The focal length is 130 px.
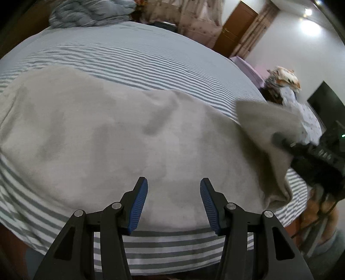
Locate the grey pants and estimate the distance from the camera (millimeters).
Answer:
[103, 137], 164 millimeters

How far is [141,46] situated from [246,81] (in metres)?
0.87

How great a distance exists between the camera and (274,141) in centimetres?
17.5

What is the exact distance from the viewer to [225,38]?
2.41 m

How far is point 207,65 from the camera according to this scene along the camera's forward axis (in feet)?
2.02

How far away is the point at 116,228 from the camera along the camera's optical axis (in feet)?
0.18

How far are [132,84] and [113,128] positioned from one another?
0.16m

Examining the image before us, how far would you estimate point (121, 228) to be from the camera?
6.1cm

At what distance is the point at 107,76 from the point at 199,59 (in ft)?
1.88

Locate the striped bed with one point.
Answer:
(133, 57)

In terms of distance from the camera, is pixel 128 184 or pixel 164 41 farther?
pixel 164 41

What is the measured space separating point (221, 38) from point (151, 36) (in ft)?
10.22

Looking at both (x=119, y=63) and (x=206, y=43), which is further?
(x=206, y=43)

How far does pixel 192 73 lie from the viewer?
451 mm

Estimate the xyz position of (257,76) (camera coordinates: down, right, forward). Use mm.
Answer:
(-1180, 1438, 1709)

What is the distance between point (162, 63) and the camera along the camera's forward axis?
0.40 meters

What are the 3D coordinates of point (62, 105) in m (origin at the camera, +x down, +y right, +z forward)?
(-0.061, -0.168, 0.142)

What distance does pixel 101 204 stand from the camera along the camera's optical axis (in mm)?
130

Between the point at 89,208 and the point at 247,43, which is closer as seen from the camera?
the point at 89,208
